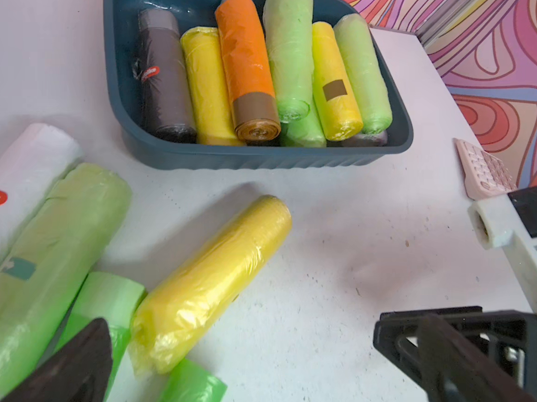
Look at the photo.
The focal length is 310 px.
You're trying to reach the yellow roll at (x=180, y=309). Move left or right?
Hmm, left.
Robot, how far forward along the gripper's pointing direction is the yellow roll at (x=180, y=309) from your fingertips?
Around 3.4 inches to go.
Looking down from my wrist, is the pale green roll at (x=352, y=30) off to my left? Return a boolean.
false
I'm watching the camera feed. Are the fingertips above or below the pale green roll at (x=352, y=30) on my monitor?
In the picture, the fingertips are below the pale green roll at (x=352, y=30).
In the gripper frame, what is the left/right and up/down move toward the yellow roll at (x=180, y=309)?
Move the gripper 2.2 inches left and 3.7 inches down.
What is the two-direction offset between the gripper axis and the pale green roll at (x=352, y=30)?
It's 4.7 inches right and 1.9 inches up.
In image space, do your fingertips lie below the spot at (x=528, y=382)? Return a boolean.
False.
